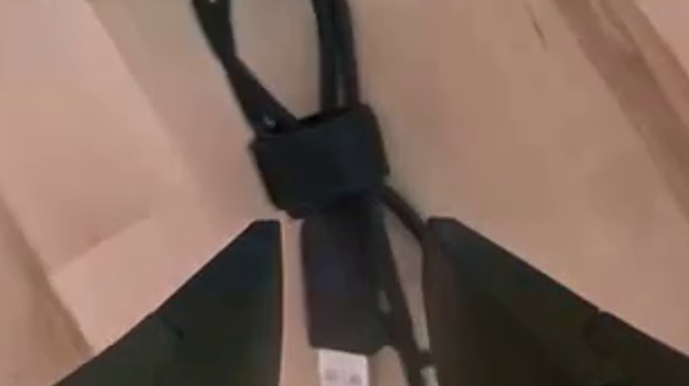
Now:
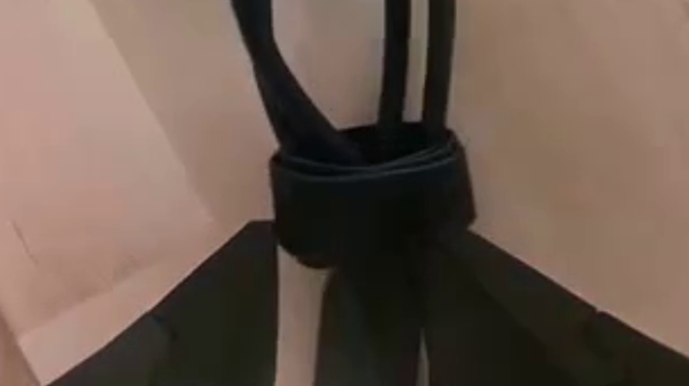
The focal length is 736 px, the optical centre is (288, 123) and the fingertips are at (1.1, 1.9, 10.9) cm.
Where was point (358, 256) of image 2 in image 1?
[321, 207]
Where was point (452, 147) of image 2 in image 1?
[371, 120]
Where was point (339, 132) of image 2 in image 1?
[299, 120]
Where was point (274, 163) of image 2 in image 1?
[252, 149]
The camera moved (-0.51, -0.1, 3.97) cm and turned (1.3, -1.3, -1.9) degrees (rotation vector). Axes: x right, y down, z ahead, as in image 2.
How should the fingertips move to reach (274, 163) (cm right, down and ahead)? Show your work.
Match in image 1: (252, 149)
Lens distortion: small
Without the rotation = (252, 149) rotated by (-1.3, 1.3, 1.9) degrees = (268, 165)
Shift in x = 268 - 274 = -6 px, too small to triangulate
Estimated depth ≈ 10.1 cm
Right of the camera = (x - centre x) · depth / focal length = (274 - 288) · 10.1 / 736 = -0.2 cm
Down from the camera = (y - centre y) · depth / focal length = (163 - 123) · 10.1 / 736 = 0.5 cm
Offset = (right, down, depth) - fingertips = (-0.2, 0.5, 10.1) - (1.1, 1.9, 10.9) = (-1.3, -1.4, -0.8) cm
Between the fingers? maybe
